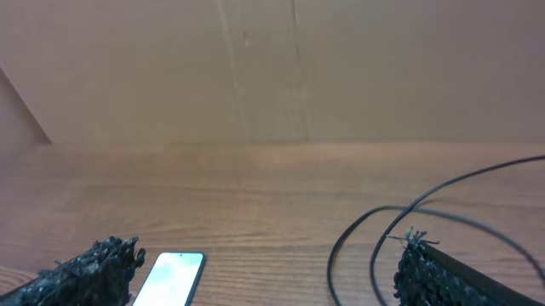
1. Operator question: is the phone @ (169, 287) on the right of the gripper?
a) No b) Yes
a) No
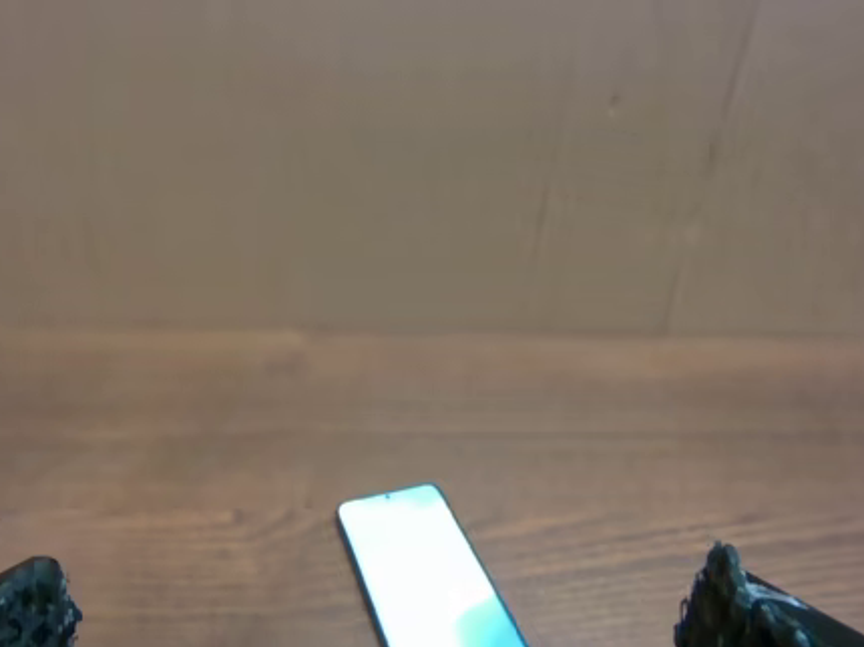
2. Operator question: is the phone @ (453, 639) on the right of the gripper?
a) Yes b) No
a) Yes
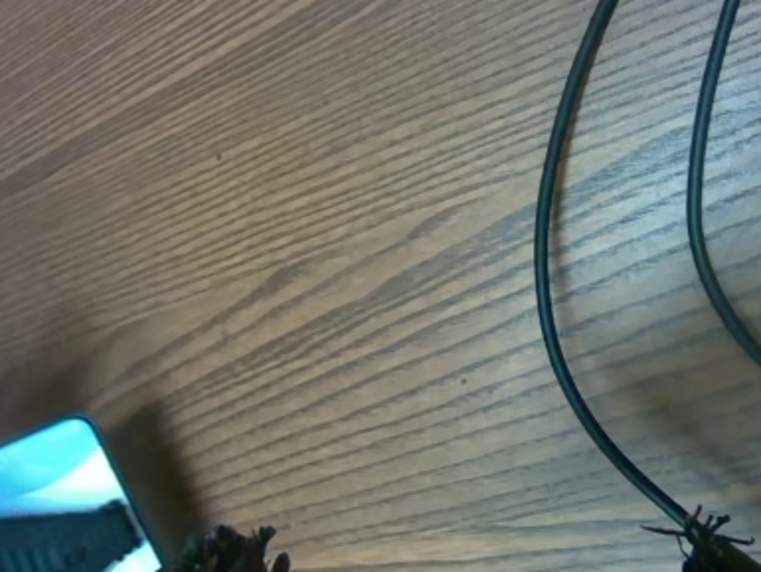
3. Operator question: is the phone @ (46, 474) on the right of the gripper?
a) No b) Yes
a) No
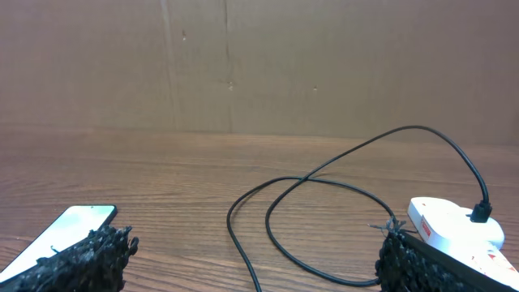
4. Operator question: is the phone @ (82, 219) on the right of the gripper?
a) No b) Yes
a) No
